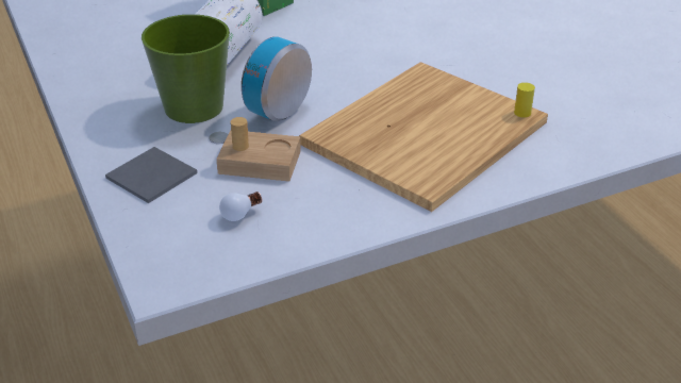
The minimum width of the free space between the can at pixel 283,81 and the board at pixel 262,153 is 27 millimeters.
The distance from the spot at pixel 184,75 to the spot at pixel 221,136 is 74 millimeters.
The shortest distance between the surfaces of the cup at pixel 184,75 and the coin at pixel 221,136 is 27 millimeters.
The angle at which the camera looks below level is 37 degrees.
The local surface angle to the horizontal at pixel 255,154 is 0 degrees.
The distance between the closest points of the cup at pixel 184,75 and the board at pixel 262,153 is 52 millimeters.
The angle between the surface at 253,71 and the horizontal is 55 degrees.
